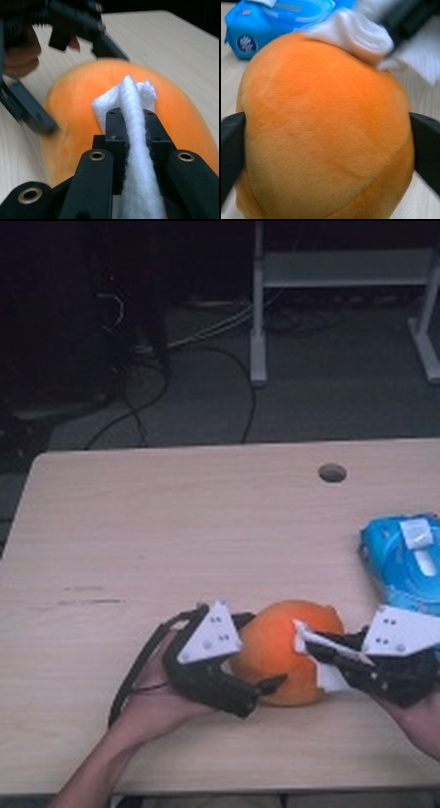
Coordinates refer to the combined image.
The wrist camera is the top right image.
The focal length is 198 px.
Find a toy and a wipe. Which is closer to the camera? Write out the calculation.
Toy: at (321, 137), depth ≈ 7.2 cm
Wipe: at (353, 35), depth ≈ 9.6 cm
Comparison: 7.2 < 9.6
Closer: toy
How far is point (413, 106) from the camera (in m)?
0.224
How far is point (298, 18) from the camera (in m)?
0.277
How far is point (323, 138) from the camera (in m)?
0.072
